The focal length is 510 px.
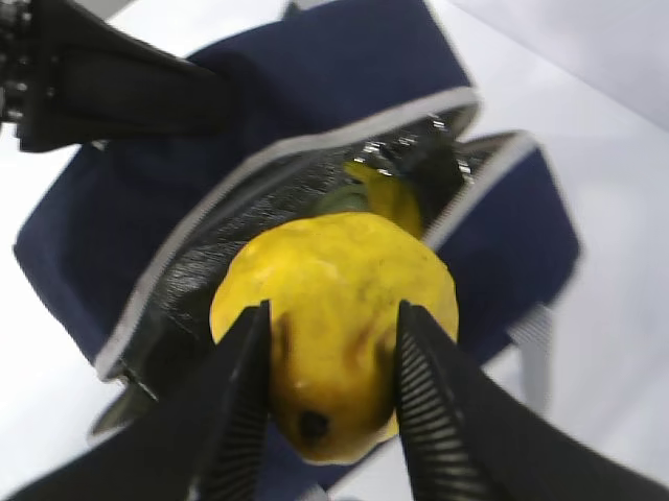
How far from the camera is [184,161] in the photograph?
199 mm

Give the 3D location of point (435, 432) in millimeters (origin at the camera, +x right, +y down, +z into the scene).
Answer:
(16, 32, 81)

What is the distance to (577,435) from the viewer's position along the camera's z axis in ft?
1.140

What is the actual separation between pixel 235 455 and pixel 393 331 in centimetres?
5.1

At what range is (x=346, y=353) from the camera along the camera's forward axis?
0.364 feet

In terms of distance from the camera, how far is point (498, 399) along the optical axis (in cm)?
7.9

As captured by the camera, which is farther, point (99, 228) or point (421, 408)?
point (99, 228)

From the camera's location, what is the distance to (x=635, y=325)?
14.68 inches

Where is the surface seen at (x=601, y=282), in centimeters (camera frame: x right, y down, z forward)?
(19.9, 3.9, 38.9)

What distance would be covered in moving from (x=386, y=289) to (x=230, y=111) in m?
0.109

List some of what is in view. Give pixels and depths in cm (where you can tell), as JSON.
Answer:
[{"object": "yellow pear", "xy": [340, 283], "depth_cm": 11.7}, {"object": "banana", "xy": [389, 197]}]

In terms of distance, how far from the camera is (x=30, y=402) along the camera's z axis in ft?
1.351

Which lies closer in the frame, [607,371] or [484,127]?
[607,371]

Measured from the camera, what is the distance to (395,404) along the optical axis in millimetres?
115

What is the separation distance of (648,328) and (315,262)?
1.134 feet

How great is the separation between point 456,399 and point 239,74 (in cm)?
15.6

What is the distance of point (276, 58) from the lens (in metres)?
0.196

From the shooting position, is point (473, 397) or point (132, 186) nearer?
point (473, 397)
